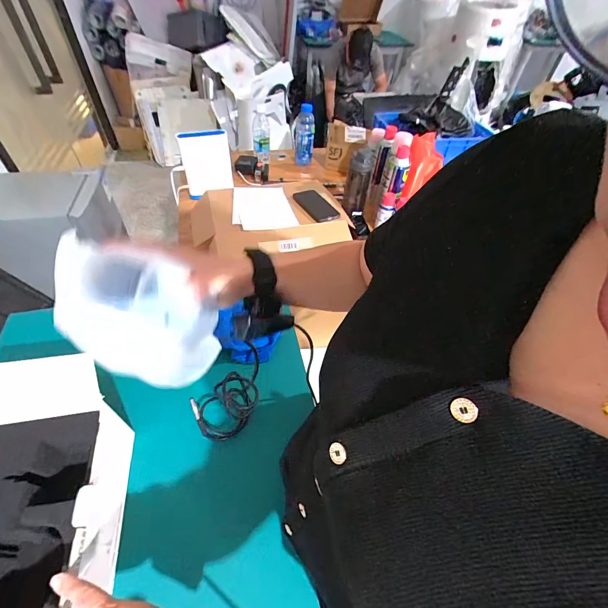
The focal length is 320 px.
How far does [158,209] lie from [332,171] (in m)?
1.205

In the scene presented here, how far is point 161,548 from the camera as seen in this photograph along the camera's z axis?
43.9 centimetres

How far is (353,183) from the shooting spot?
3.374ft

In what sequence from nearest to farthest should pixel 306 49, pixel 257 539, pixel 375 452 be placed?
pixel 375 452 → pixel 257 539 → pixel 306 49

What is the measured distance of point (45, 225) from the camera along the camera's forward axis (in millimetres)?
980

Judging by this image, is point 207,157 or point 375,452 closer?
point 375,452

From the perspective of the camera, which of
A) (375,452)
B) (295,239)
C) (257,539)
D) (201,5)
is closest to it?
(375,452)

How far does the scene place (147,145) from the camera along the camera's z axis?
211.6cm

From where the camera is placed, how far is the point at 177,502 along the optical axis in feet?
1.593

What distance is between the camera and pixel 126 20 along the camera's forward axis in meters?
1.660

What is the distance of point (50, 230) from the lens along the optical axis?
994 mm

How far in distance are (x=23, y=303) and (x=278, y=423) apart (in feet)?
3.125

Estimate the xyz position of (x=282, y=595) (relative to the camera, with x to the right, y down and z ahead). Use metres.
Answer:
(-0.029, 0.386, 0.419)

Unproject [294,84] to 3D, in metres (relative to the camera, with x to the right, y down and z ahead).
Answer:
(-0.061, -1.408, 2.064)

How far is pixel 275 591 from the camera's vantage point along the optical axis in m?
0.421

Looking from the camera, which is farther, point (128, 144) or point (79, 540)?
point (128, 144)

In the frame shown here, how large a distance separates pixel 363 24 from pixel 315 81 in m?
0.457

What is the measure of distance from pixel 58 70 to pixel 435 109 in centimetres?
187.5

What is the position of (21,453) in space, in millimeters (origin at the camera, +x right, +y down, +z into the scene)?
(-380, 201, 423)

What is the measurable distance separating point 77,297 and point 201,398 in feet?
1.265

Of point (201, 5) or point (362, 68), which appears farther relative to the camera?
point (362, 68)

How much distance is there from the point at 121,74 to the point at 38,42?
1.344 feet

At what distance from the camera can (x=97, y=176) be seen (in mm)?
1076
